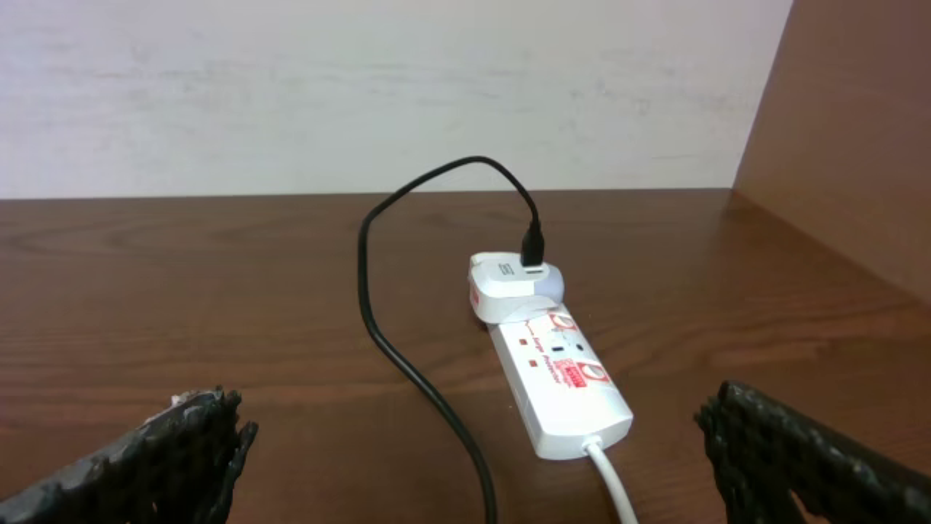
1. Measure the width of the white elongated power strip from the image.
66 mm
